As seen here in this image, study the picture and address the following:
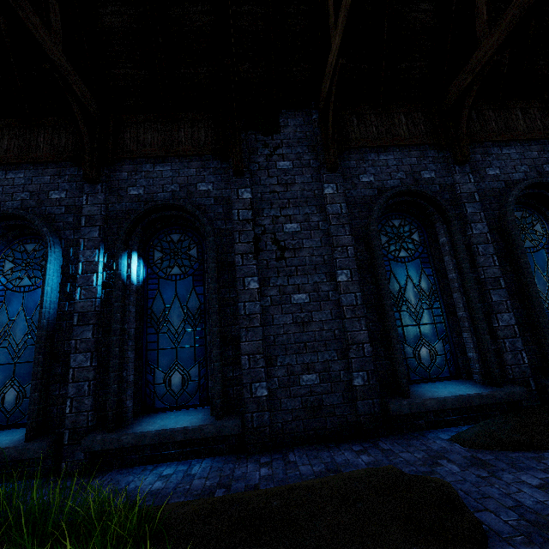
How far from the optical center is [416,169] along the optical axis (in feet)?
20.5

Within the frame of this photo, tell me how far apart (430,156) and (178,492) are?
25.9ft

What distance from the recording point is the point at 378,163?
624 cm

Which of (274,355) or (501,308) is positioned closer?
(274,355)

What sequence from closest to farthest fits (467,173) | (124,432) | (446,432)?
(124,432), (446,432), (467,173)

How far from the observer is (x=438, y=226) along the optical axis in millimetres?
5938

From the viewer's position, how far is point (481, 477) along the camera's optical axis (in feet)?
10.7

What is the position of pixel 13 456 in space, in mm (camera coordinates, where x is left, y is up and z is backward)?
(3977, -2776, -4180)

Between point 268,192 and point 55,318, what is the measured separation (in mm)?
4748

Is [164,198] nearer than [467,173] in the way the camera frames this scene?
Yes

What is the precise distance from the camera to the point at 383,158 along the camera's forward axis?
628cm

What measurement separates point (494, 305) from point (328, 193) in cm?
402

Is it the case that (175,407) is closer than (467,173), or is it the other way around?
(175,407)

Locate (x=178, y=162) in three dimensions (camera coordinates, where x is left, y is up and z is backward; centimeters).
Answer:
(209, 244, -598)

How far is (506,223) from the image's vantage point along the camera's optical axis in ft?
19.2

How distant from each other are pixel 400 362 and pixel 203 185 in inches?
205

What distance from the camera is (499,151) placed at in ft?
21.3

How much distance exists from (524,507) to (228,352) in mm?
4147

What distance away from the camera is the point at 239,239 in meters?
5.55

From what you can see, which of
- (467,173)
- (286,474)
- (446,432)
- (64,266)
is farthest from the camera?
(467,173)

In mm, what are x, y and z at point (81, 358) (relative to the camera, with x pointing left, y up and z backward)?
(3424, -1481, -4859)

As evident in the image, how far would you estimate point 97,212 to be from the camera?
218 inches

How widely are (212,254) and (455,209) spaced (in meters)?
5.33
